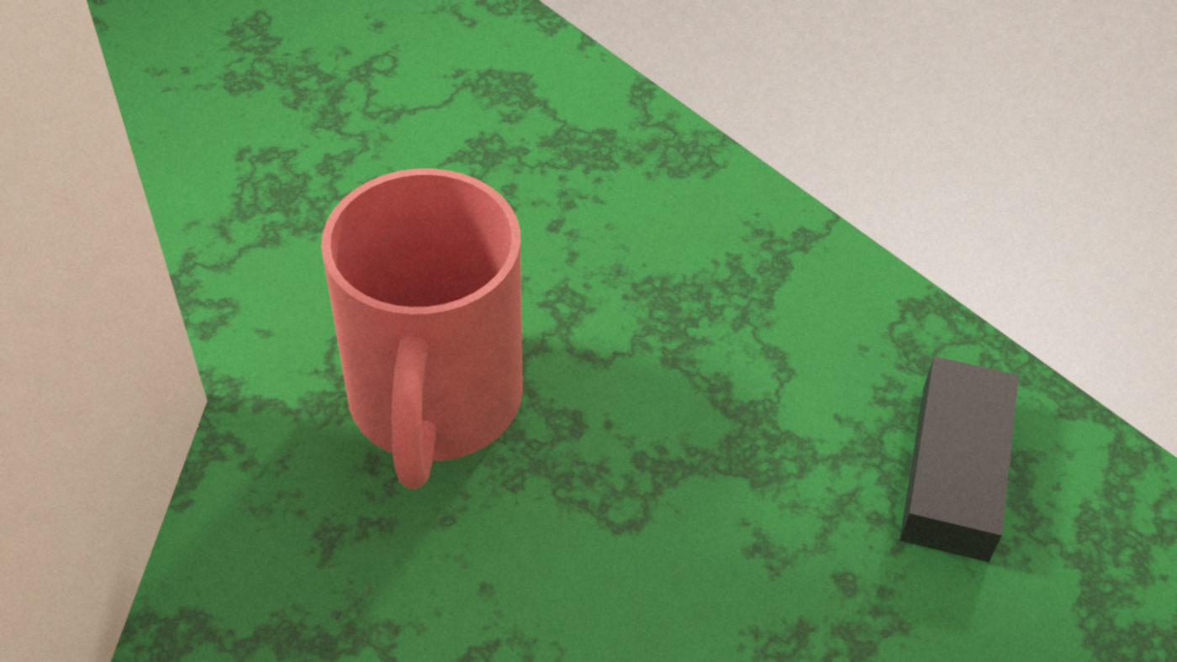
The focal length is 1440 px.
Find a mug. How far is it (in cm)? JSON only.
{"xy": [450, 344], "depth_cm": 49.7}
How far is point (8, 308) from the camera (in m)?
0.388
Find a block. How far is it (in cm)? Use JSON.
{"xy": [961, 459], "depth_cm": 53.3}
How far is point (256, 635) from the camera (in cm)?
50.1
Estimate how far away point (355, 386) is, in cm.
53.3
